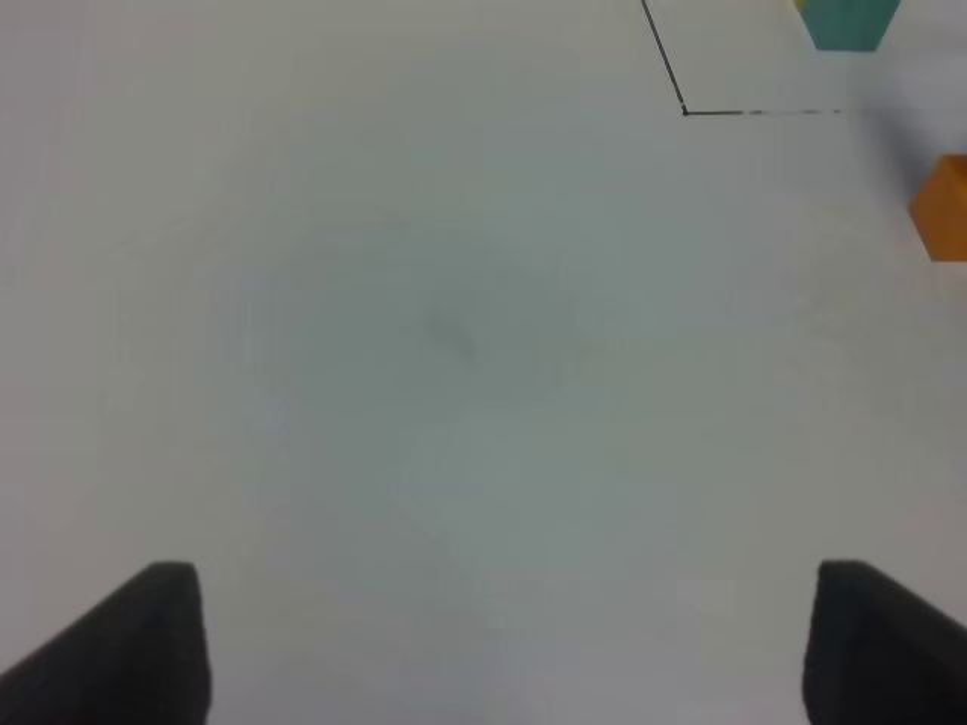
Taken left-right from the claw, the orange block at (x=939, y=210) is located 23.3 centimeters right.
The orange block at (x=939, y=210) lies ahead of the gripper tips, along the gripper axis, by 37.4 centimeters.
